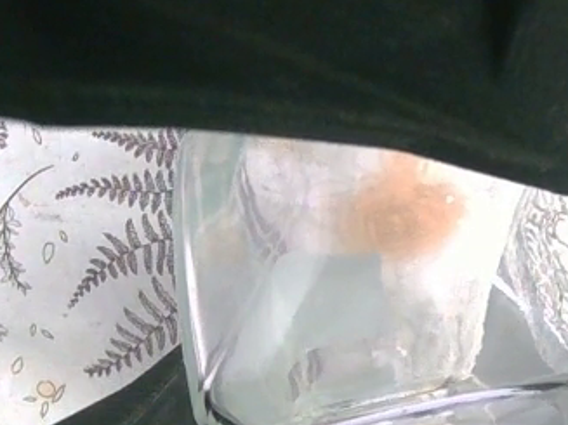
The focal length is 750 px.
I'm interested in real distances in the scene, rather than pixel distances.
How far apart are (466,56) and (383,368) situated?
0.044 meters

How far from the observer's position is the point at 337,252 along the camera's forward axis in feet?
0.304

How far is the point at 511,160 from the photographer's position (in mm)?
75

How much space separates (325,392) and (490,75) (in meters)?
0.050

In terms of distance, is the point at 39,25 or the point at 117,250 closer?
the point at 39,25

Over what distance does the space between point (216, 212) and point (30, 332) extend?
0.225m

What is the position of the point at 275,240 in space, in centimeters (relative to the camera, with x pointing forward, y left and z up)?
(10.0, 0.1, -0.4)

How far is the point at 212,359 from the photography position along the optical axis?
0.107m

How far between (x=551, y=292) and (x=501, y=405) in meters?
0.016

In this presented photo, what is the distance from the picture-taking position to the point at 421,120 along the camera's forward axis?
64 millimetres

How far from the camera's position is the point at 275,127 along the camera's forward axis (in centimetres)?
5.4

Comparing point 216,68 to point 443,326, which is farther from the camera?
point 443,326

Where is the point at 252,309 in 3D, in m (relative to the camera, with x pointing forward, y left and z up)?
(0.103, 0.004, -0.013)

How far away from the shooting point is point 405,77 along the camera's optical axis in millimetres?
60

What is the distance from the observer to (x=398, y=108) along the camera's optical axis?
62 mm

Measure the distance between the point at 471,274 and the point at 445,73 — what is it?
0.034 m

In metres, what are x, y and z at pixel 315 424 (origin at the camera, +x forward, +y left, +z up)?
(0.099, -0.004, -0.028)

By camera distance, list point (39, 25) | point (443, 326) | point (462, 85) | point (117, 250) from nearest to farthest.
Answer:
point (39, 25) → point (462, 85) → point (443, 326) → point (117, 250)

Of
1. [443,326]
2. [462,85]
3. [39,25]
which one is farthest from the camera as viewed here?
[443,326]

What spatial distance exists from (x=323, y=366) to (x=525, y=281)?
2.8cm

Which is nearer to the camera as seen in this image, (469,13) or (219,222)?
(469,13)

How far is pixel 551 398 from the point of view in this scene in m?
0.094

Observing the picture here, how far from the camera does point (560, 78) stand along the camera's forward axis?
6.7cm
